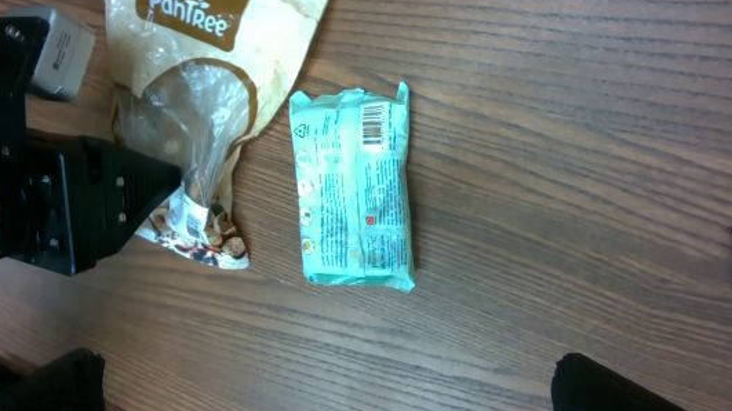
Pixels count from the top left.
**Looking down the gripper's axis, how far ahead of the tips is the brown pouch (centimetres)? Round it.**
roughly 24cm

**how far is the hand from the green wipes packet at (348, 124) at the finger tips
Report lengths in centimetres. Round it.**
roughly 20cm

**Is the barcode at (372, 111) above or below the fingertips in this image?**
above

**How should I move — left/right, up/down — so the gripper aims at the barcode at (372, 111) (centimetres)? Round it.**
2cm right; 1cm up

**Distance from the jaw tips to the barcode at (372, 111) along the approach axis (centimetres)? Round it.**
roughly 20cm

